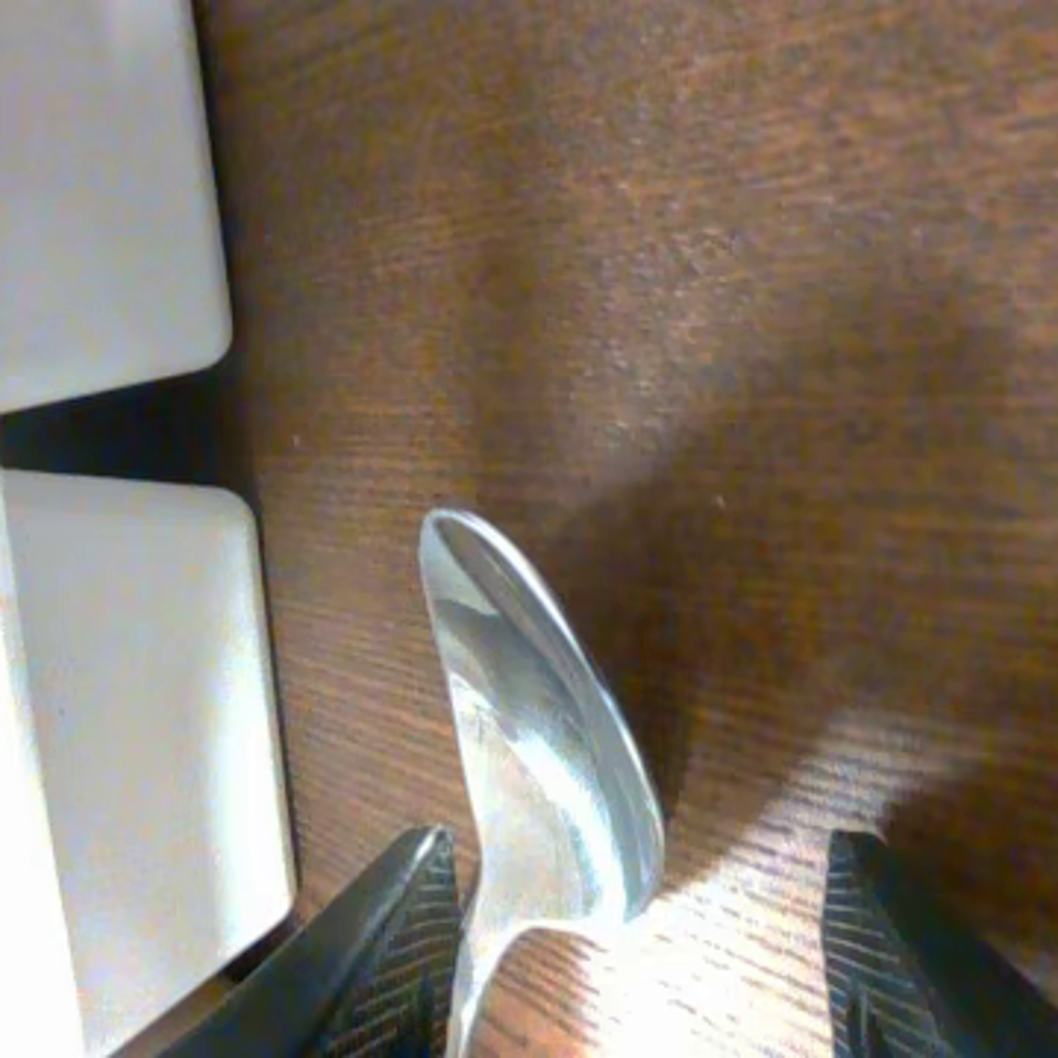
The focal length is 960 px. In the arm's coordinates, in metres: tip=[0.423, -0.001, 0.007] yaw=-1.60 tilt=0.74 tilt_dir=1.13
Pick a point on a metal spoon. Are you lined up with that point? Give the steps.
Metal spoon: pixel (565, 806)
Where the gripper would land if lowered vertically: (729, 817)
Gap right in the picture ≈ -0.020 m
Gap up in the picture ≈ -0.003 m
Picture right, in the arm's axes = (cos(yaw), sin(yaw)) = (cos(-1.60), sin(-1.60)) = (-0.029, -1.000)
Picture up, in the arm's axes = (-sin(yaw), cos(yaw)) = (1.000, -0.029)
Move = gap right × picture right + gap up × picture up = -0.020 × (-0.029, -1.000) + (-0.003) × (1.000, -0.029) = (-0.002, 0.020) m
Target = tip + move = (0.423, -0.001) + (-0.002, 0.020) = (0.421, 0.019) m
Length of the move = √((-0.002)² + 0.020²) = 0.02010 m
Lined up (within 0.02 m)? 0.02010 ≥ 0.02, so no
